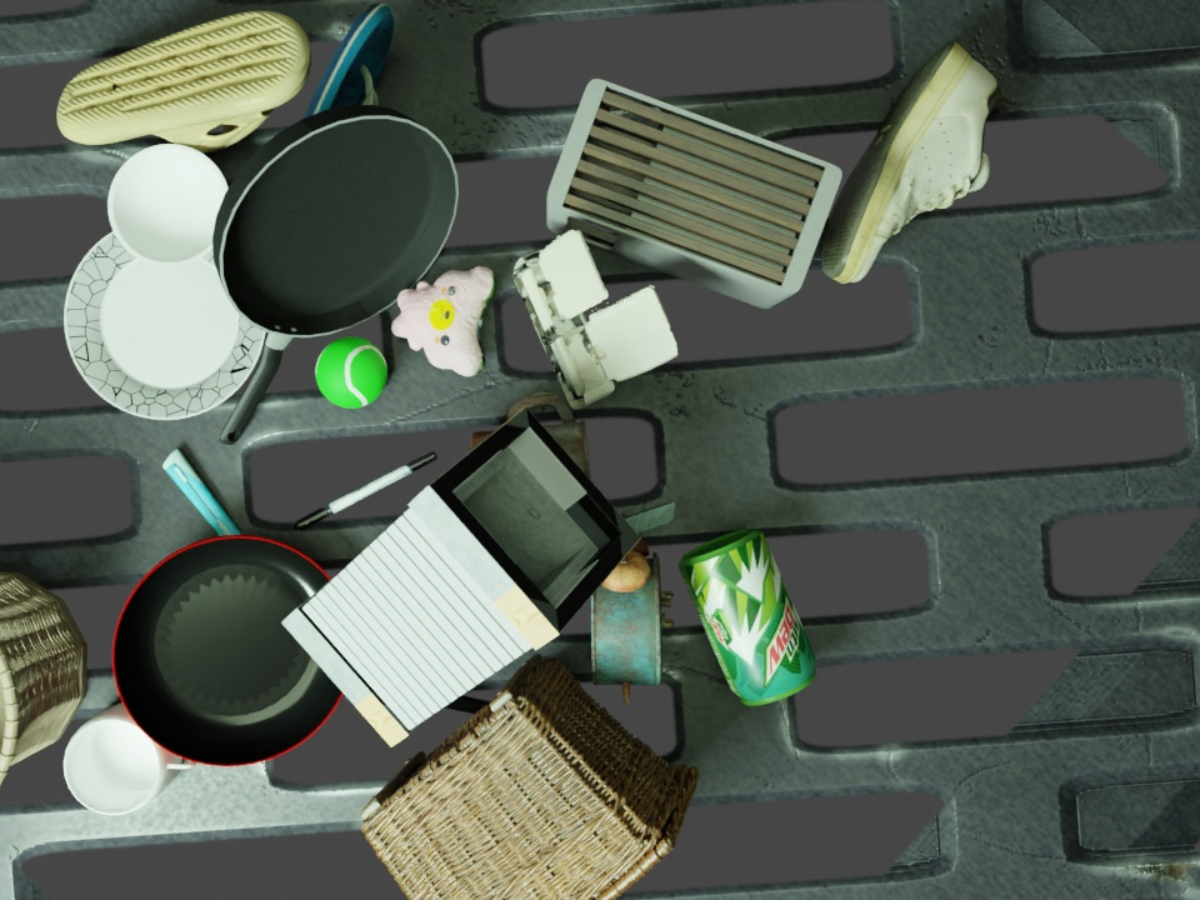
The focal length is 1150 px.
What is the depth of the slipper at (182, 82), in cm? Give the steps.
Edges: (62, 136), (310, 53)
True span across the view ~ 24.0 cm
Span in pixels = sqrt((310 - 62)**2 + (136 - 53)**2) = 262 px
Depth = focal length * true span / span in pixels = 1150 * 24.0 / 262 = 105.3 cm
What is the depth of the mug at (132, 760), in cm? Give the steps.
Edges: (146, 733), (78, 802)
True span across the view ~ 9.0 cm
Span in pixels = sqrt((146 - 78)**2 + (802 - 733)**2) = 97 px
Depth = focal length * true span / span in pixels = 1150 * 9.0 / 97 = 106.7 cm
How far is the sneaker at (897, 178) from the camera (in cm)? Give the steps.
Edges: (978, 60), (838, 283)
True span across the view ~ 23.9 cm
Span in pixels = sqrt((978 - 838)**2 + (283 - 60)**2) = 263 px
Depth = focal length * true span / span in pixels = 1150 * 23.9 / 263 = 104.5 cm
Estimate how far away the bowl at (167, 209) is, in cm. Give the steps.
Edges: (107, 196), (225, 196)
True span across the view ~ 10.8 cm
Span in pixels = 225 - 107 = 118 px
Depth = focal length * true span / span in pixels = 1150 * 10.8 / 118 = 105.3 cm
